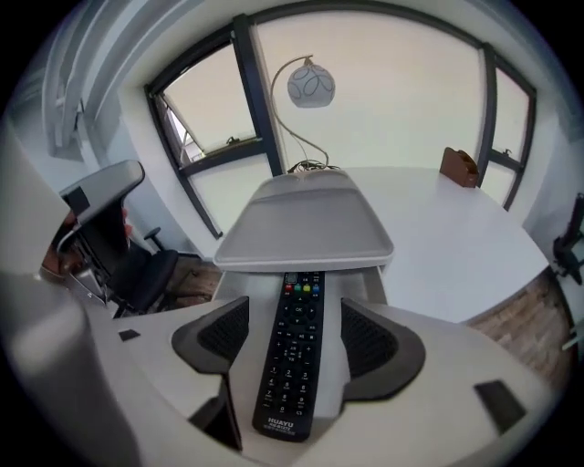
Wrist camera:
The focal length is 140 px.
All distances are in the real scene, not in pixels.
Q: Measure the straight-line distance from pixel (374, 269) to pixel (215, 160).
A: 116.9 cm
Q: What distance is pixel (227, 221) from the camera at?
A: 135.5 cm
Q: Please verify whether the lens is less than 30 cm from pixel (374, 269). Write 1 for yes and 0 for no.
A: 1
